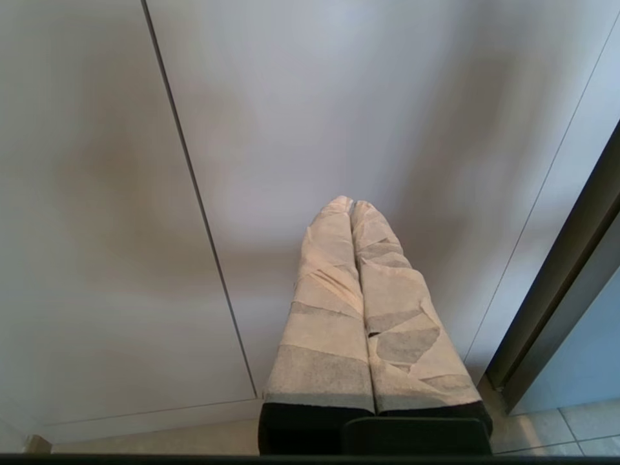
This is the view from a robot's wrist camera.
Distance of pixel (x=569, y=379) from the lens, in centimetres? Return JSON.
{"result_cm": 88.8}

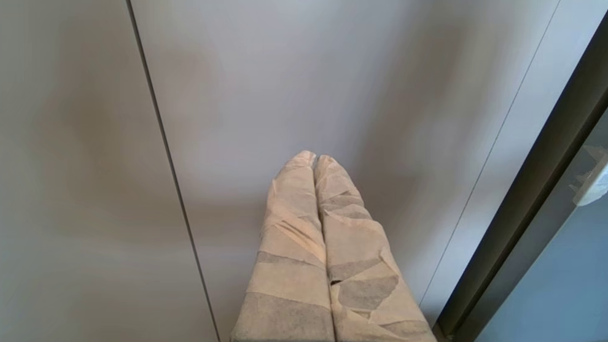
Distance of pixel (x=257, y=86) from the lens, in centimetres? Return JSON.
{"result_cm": 46.8}

